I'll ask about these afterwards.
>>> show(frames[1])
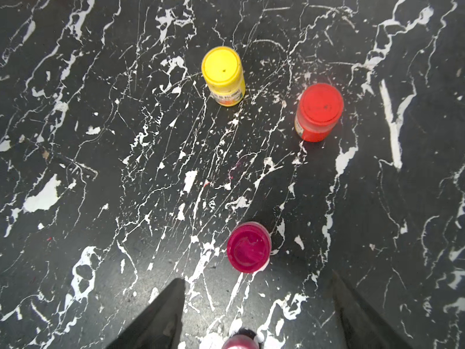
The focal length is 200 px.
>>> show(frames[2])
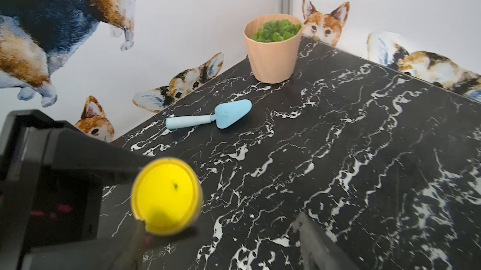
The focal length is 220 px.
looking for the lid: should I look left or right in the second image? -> left
